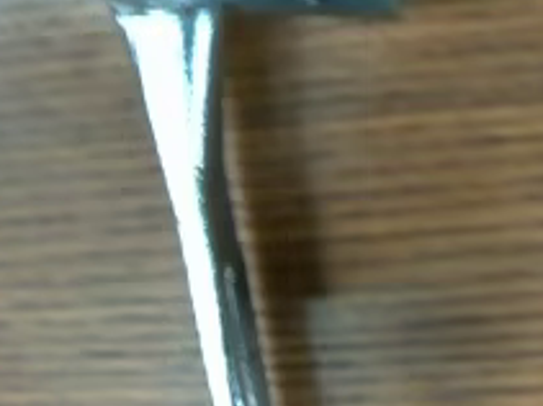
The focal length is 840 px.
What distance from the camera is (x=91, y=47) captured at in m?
0.110

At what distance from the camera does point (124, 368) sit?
0.128 m

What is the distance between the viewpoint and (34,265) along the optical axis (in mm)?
125

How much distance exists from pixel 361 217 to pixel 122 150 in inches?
1.29

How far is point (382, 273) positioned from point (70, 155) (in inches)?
1.75

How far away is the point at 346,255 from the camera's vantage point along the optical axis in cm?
11.2

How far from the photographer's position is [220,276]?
4.24 inches

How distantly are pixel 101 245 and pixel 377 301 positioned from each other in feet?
0.128

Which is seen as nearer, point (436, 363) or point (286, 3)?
point (286, 3)

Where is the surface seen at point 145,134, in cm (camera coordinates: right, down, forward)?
(-1.6, -0.9, 11.2)

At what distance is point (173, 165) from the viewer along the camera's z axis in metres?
0.103

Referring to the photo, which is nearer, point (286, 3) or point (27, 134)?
point (286, 3)

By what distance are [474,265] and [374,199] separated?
0.016 meters

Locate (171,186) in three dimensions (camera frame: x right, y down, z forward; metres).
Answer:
(-0.012, -0.002, 0.104)

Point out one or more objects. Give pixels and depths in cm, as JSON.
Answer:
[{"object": "silver steel socket wrench", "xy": [209, 273], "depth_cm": 10.7}]

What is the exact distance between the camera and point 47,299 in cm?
12.6

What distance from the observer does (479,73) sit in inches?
3.85
